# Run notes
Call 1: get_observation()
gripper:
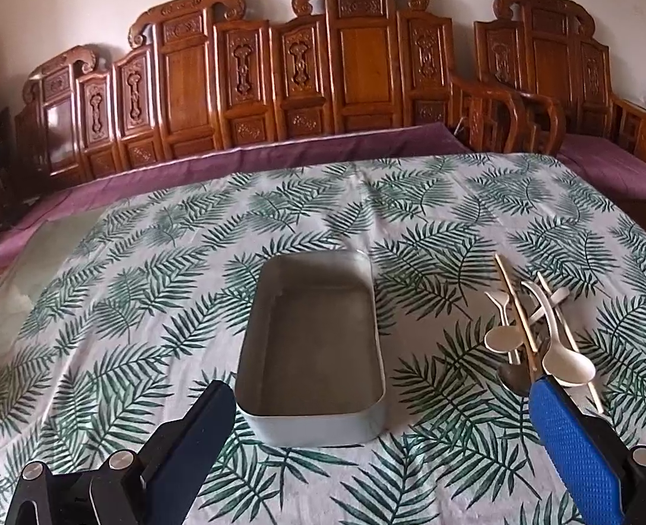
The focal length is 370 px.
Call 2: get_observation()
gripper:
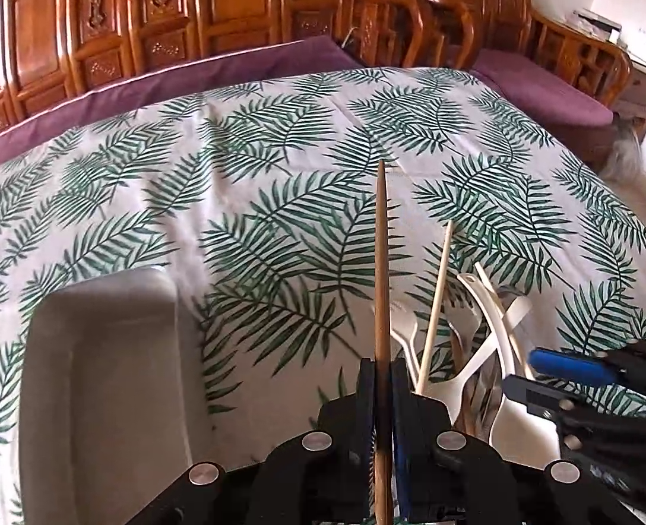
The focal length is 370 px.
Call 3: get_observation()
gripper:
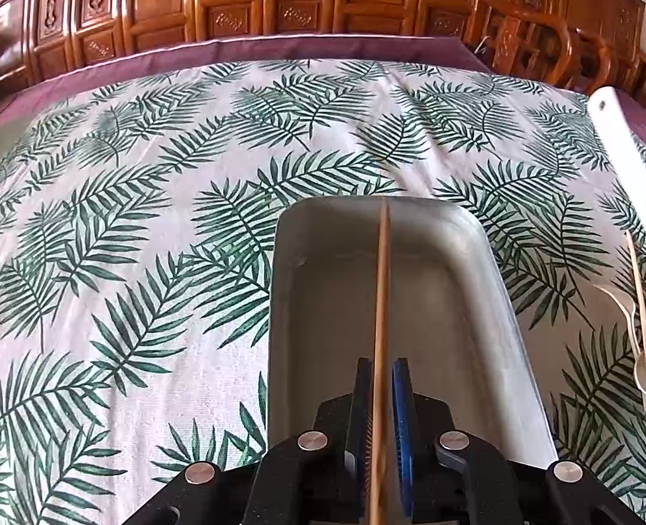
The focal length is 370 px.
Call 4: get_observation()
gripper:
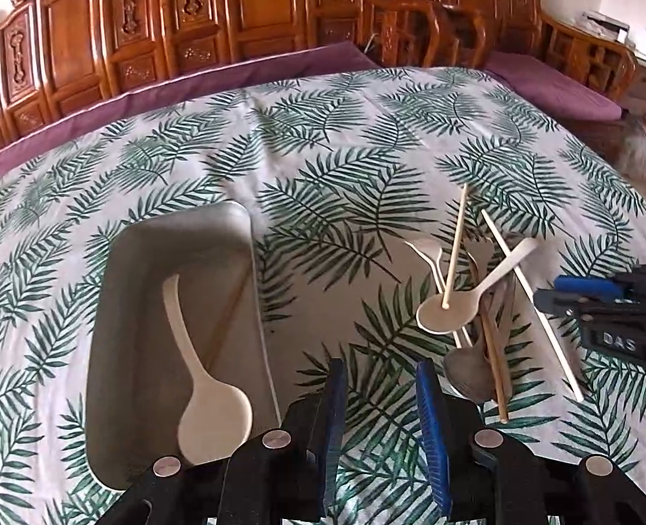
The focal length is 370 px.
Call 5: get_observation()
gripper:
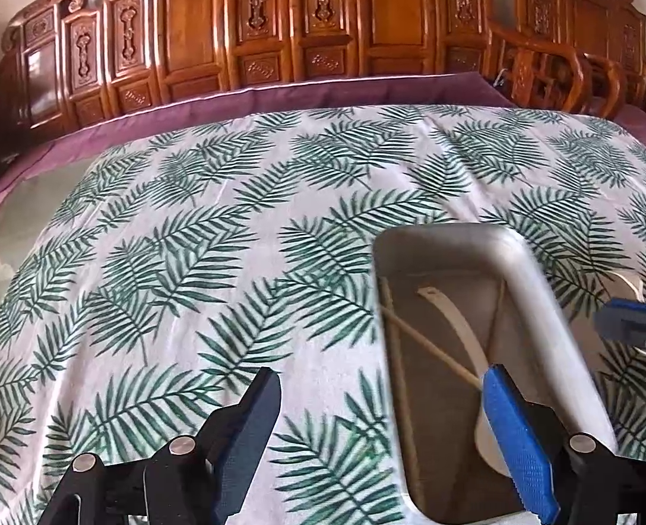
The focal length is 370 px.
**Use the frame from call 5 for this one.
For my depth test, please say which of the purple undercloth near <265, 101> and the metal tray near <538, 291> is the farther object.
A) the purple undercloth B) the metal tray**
A

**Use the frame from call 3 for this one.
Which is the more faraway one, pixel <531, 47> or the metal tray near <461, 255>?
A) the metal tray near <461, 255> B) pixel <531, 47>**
B

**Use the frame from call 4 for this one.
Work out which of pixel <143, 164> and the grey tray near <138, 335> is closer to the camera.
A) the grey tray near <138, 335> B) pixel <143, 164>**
A

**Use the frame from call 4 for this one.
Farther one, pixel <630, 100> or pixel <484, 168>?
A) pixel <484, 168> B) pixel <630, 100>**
B

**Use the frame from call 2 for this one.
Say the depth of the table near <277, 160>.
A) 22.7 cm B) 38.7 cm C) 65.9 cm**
B

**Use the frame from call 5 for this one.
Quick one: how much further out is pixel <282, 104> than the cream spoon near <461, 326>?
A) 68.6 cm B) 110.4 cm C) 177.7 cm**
A

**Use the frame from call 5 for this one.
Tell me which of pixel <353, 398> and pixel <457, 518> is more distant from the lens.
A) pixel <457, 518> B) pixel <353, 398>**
B

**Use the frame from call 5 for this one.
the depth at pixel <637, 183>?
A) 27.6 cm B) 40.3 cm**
B

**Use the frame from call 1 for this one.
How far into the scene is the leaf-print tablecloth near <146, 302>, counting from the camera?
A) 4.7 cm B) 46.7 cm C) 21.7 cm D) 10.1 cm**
B

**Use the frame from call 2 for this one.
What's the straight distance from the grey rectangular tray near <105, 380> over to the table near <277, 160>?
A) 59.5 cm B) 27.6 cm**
B

